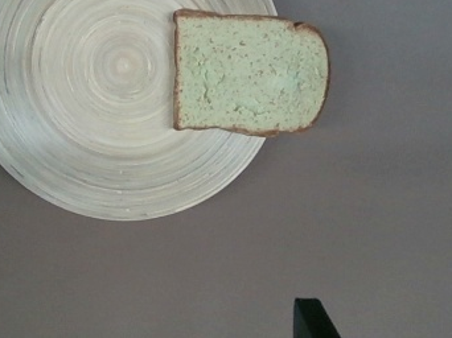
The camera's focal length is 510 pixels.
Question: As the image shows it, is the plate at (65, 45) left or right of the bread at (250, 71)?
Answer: Left.

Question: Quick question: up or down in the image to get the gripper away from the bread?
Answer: Down.

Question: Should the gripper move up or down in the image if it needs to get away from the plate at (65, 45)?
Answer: Down.

